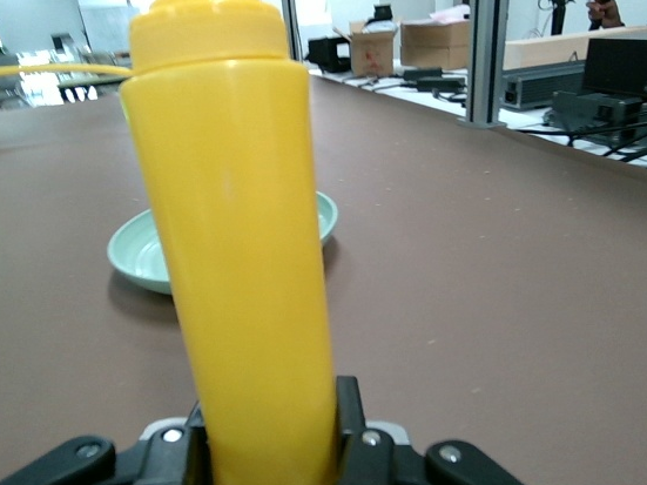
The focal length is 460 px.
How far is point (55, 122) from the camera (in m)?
1.192
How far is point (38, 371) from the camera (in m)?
0.284
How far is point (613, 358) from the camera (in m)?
0.249
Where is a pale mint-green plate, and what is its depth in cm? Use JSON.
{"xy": [134, 249], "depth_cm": 40.0}
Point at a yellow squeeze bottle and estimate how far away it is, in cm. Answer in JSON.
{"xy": [215, 96], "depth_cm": 8.4}
